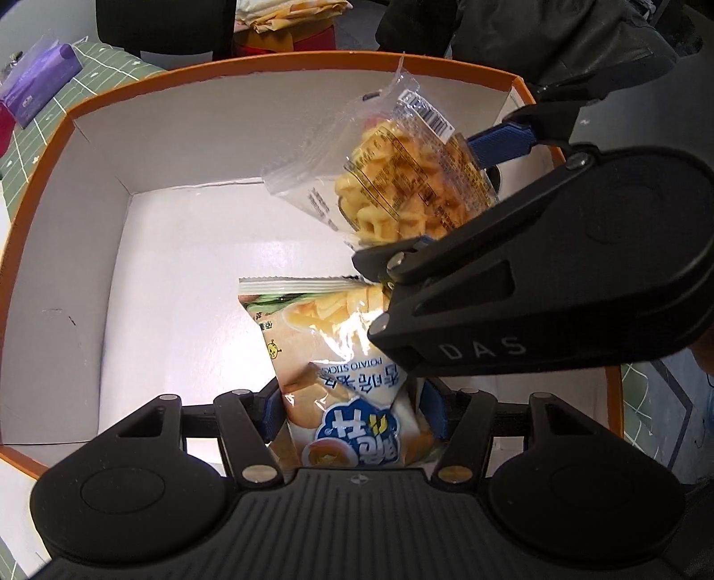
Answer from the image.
> Depth reading at point (529, 117)? No need to be exact.
Depth: 11 centimeters.
> Depth reading at point (241, 26)? No need to be exact.
Depth: 56 centimeters.
> Depth reading at point (342, 408)? No need to be exact.
Depth: 11 centimeters.
> Depth reading at point (323, 320)? No need to be exact.
Depth: 11 centimeters.
> Depth reading at point (301, 362)? No need to be exact.
Depth: 11 centimeters.
> Depth reading at point (212, 446)? No need to be exact.
Depth: 18 centimeters.
